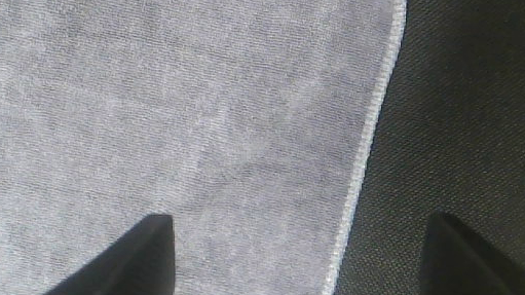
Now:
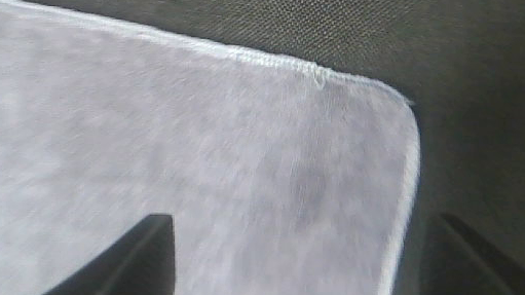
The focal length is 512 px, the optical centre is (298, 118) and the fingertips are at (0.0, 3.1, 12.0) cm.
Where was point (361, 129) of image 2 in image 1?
out of view
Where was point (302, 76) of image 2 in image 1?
out of view
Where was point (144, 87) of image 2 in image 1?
out of view
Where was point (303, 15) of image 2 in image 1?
out of view
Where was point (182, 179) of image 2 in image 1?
[176, 38]
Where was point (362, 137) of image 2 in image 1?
out of view
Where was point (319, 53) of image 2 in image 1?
out of view
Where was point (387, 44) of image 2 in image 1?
out of view
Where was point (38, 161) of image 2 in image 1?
[35, 20]
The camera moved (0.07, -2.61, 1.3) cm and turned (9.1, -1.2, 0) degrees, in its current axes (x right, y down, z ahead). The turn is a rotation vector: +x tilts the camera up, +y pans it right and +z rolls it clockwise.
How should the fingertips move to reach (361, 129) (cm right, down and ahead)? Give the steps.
Same point in image 1: out of view, so can't triangulate
Estimated depth ≈ 23.0 cm
Right of the camera = (x − centre x) × depth / focal length = (361 − 298) × 23.0 / 512 = 2.8 cm
Down from the camera = (y − centre y) × depth / focal length = (129 − 118) × 23.0 / 512 = 0.5 cm
From the fingertips = (right, down, depth) − fingertips = (2.8, 0.5, 23.0) − (0.0, 3.1, 12.0) = (2.8, -2.6, 11.0) cm
Between the fingers? no
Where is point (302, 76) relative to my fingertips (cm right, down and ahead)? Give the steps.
Same point in image 1: out of view, so can't triangulate
Estimated depth ≈ 23.3 cm
Right of the camera = (x − centre x) × depth / focal length = (302 − 298) × 23.3 / 512 = 0.2 cm
Down from the camera = (y − centre y) × depth / focal length = (76 − 118) × 23.3 / 512 = -1.9 cm
From the fingertips = (right, down, depth) − fingertips = (0.2, -1.9, 23.3) − (0.0, 3.1, 12.0) = (0.2, -5.0, 11.3) cm
Between the fingers? no
